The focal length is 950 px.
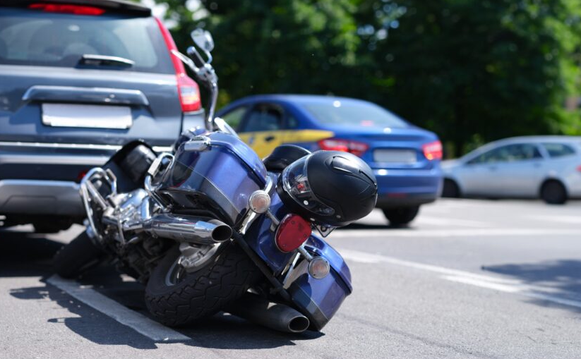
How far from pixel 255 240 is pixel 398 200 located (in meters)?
6.48

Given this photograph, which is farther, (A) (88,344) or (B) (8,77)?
(B) (8,77)

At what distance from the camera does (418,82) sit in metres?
31.5

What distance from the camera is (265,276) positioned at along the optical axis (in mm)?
4674

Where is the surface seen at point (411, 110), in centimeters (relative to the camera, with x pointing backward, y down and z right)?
(-3274, -236, 412)

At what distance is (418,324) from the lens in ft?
17.4

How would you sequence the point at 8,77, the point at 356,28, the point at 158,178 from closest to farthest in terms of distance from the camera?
1. the point at 158,178
2. the point at 8,77
3. the point at 356,28

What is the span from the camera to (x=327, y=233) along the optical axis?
477cm

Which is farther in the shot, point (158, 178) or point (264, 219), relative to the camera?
point (158, 178)

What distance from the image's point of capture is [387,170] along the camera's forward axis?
10.7 metres

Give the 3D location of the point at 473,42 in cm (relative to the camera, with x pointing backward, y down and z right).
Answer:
(-3112, -443, 592)

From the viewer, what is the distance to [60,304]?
5.49 meters

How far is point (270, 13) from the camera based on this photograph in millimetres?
32443

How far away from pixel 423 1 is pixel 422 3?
0.22 feet

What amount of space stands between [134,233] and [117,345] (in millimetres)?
1113

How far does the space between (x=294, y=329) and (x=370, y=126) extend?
6.47 m

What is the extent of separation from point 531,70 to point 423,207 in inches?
624

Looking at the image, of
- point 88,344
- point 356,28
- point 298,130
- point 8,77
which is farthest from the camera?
point 356,28

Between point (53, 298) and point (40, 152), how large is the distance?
112 centimetres

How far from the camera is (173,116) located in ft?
22.1

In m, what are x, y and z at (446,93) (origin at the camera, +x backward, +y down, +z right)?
(-30.80, -2.76, 5.01)

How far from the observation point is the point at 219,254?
4.55 metres

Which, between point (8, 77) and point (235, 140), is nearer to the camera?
point (235, 140)
